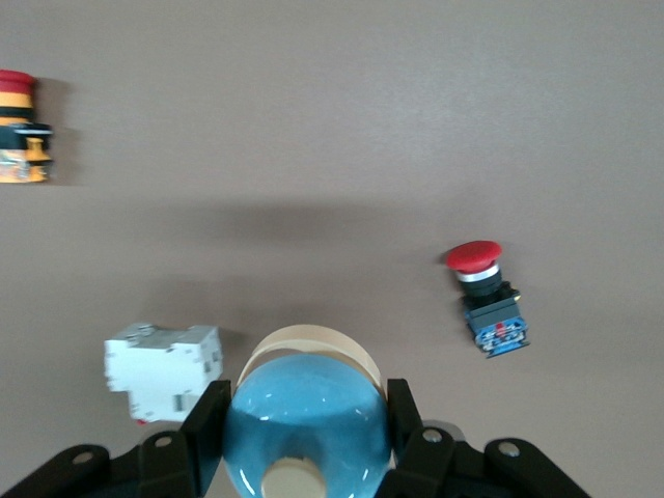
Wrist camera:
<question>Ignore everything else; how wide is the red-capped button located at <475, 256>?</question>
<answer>3.4 cm</answer>
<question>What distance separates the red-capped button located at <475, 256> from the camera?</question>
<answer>27.1 cm</answer>
